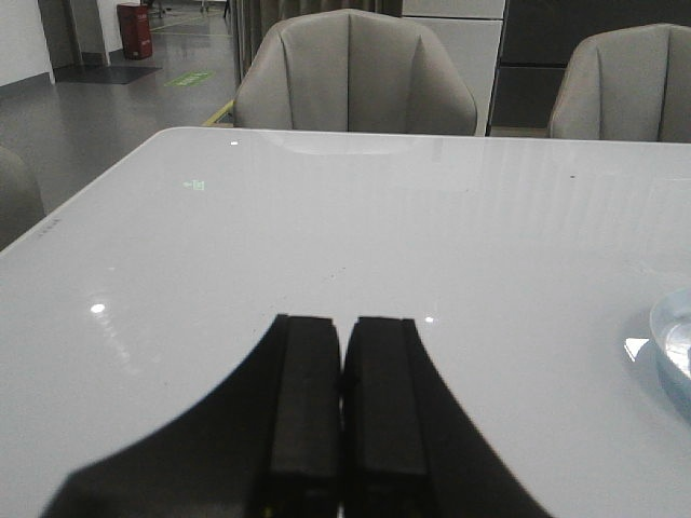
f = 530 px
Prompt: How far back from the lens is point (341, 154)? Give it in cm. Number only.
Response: 79.3

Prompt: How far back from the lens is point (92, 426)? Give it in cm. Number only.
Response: 32.0

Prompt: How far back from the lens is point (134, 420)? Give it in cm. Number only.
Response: 32.5

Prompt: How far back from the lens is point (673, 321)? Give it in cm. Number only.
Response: 42.3

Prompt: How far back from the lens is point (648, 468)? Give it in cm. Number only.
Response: 29.9

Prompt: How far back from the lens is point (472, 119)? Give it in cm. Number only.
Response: 105.4

